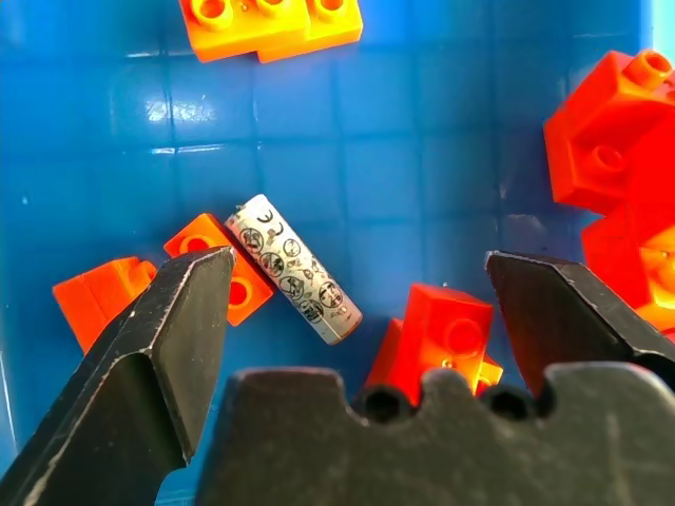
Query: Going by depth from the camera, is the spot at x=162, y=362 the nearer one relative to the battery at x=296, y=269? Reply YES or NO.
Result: YES.
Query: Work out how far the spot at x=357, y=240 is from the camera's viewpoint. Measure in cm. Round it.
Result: About 13 cm.
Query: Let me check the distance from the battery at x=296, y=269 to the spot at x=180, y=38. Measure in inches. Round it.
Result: About 3 in.
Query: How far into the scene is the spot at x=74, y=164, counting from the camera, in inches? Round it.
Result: About 5 in.
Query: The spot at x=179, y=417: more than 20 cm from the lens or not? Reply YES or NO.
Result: NO.
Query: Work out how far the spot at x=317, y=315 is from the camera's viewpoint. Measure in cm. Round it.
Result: About 13 cm.
